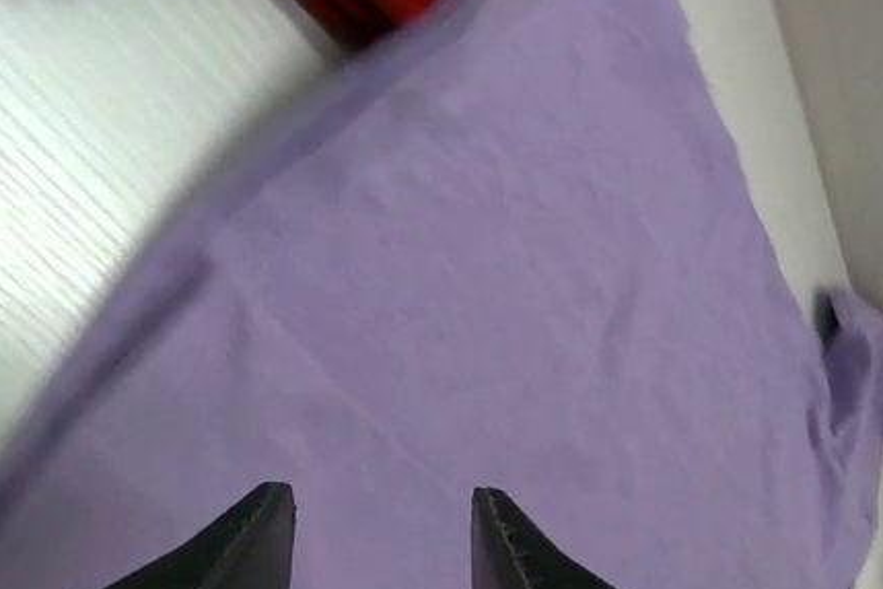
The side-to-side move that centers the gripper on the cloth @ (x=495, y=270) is four centimetres to the right.
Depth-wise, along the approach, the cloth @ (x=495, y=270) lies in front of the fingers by fifteen centimetres.
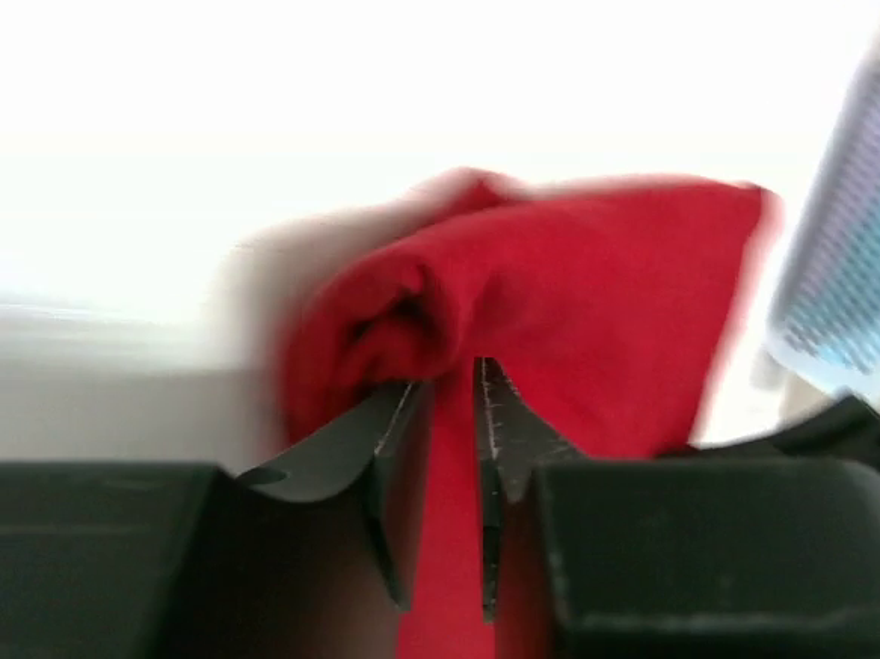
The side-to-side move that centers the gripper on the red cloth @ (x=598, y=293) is five centimetres to the right.
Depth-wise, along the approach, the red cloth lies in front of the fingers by six centimetres.
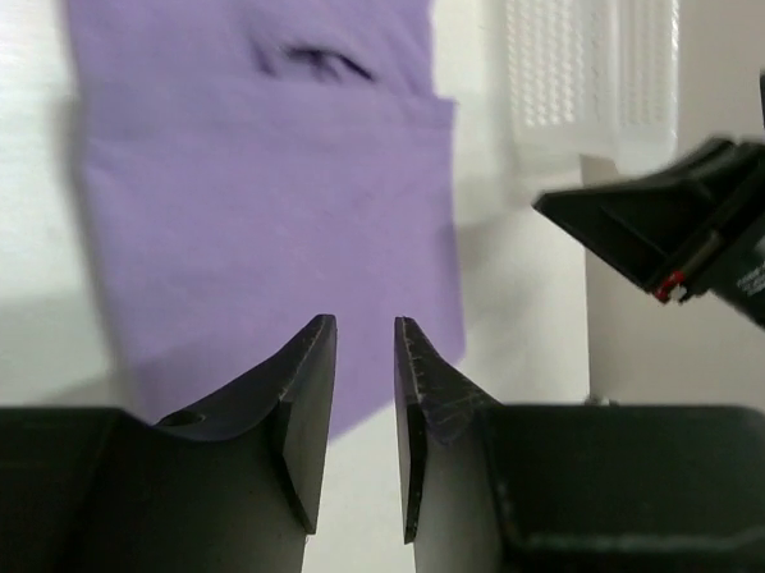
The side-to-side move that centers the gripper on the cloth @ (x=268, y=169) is five centimetres to the left.
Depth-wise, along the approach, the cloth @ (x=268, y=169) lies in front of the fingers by twelve centimetres.
